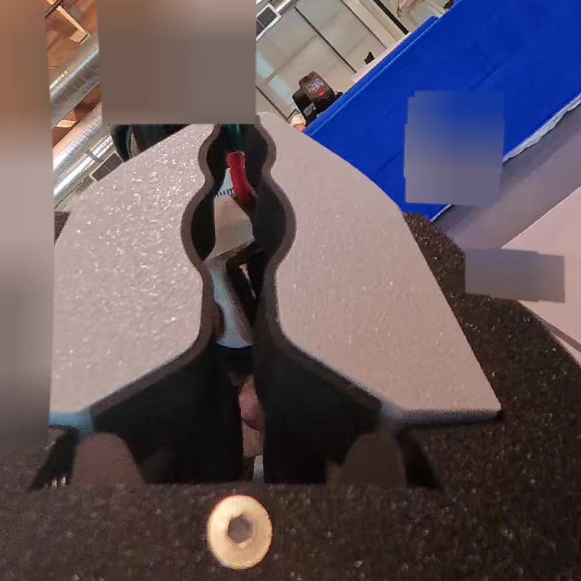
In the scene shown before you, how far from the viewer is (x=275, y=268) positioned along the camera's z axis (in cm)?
8.4

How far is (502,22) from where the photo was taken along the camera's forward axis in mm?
333

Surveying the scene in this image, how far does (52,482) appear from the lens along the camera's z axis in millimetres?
63

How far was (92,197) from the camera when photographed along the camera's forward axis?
0.305ft

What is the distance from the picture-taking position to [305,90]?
117.8 cm

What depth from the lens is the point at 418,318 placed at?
0.080 m

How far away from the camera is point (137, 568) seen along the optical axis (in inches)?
2.09

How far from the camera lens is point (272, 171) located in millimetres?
101

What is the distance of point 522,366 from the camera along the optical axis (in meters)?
0.076
